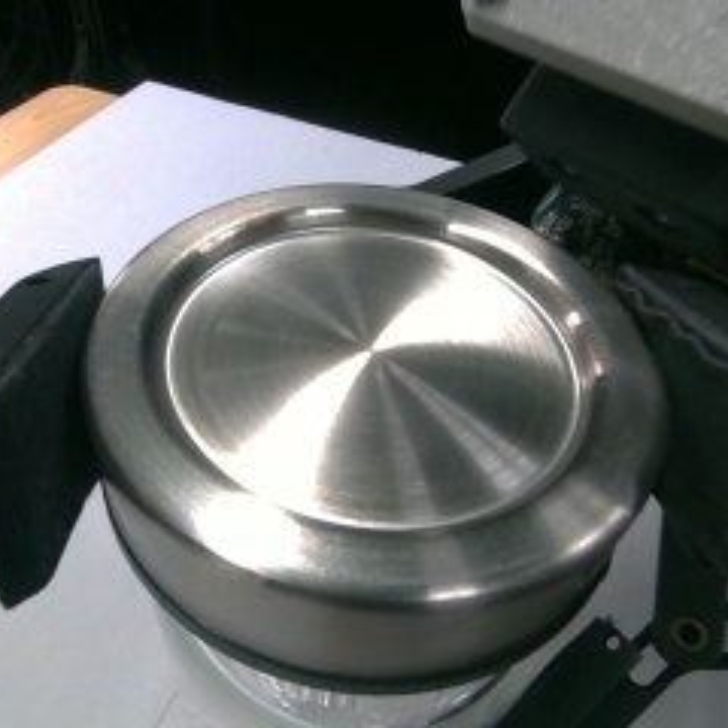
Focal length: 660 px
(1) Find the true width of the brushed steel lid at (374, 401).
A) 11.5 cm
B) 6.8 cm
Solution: B
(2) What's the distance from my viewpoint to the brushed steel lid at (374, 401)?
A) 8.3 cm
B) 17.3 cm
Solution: A
